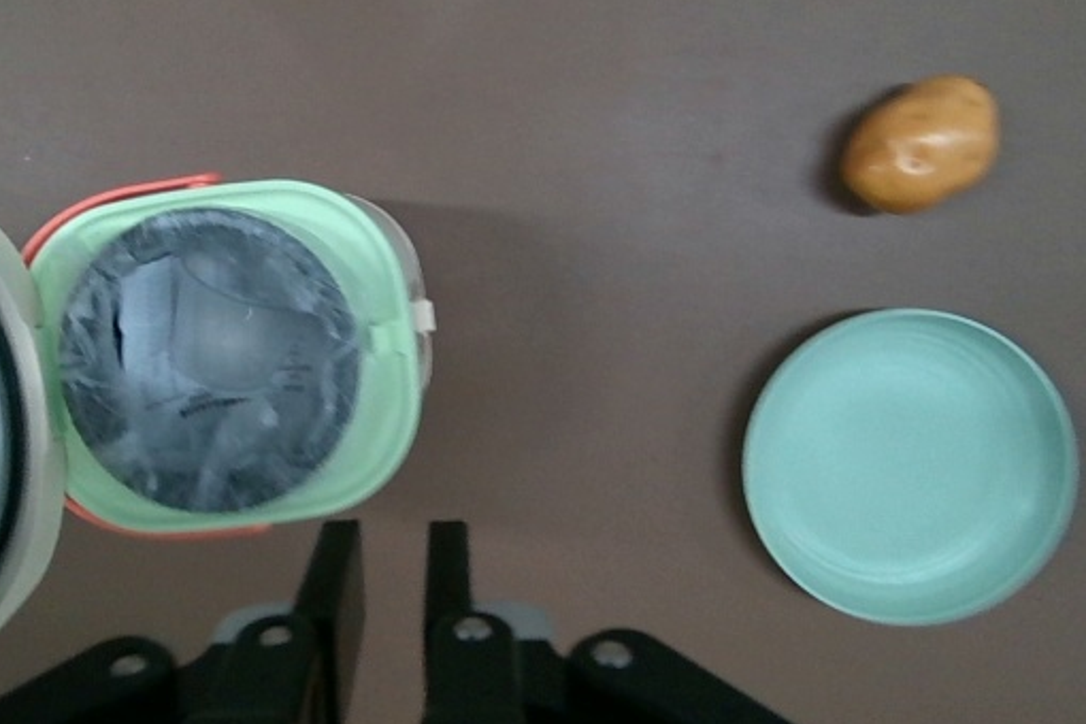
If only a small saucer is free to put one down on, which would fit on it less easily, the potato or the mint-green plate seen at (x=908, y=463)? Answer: the mint-green plate
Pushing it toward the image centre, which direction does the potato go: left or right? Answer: left
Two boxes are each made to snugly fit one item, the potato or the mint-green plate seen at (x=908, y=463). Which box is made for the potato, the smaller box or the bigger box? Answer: the smaller box
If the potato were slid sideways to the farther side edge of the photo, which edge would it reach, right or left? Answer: left
